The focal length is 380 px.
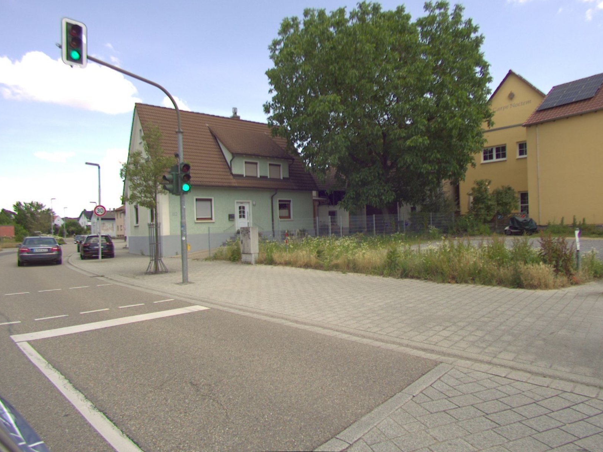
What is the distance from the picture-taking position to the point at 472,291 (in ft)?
26.8

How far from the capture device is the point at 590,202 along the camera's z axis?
20.8m

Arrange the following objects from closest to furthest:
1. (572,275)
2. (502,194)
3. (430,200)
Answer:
(572,275) → (502,194) → (430,200)

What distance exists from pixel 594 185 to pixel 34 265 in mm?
29821

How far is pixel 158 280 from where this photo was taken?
11.7 meters

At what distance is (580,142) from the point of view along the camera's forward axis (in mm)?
21111

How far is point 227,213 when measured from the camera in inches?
964

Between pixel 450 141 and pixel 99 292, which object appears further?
pixel 450 141

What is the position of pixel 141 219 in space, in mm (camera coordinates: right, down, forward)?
(-10905, -432, 25596)

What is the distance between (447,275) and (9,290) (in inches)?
456

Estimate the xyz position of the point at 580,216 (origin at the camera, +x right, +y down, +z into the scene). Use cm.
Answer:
(1581, -55, 2126)

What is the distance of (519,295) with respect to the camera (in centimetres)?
771

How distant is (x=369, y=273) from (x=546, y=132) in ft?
59.9

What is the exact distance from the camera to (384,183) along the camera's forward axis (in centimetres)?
2280

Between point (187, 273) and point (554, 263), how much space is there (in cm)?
1102

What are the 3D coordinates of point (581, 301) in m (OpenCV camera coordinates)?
(5.13, 1.35, 6.87)

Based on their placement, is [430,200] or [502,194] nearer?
[502,194]

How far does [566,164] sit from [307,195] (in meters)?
16.4

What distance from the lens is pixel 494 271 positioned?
9.03 m

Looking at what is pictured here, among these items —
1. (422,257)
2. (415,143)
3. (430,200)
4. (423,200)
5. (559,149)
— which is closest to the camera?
(422,257)

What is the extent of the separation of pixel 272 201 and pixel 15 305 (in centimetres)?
1923

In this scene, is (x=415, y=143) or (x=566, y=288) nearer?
(x=566, y=288)

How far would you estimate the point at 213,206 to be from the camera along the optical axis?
23.9 metres
